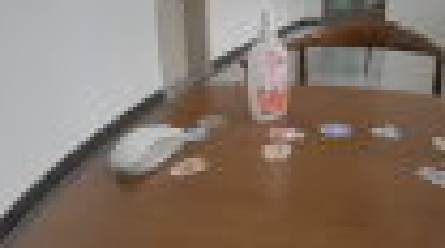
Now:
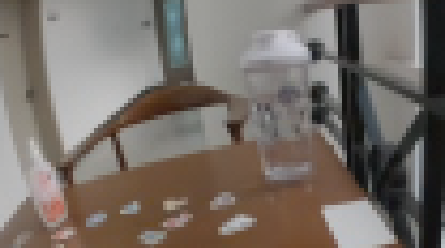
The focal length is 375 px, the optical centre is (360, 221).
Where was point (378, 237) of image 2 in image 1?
out of view
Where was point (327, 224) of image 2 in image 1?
out of view
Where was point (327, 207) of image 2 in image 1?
out of view
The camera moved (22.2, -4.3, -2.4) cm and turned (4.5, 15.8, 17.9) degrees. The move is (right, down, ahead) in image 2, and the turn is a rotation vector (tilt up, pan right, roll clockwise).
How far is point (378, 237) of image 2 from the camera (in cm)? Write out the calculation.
Same point in image 1: out of view, so can't triangulate
Depth ~ 39.9 cm
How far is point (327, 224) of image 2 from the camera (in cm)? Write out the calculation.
Same point in image 1: out of view, so can't triangulate
Depth ~ 42.9 cm
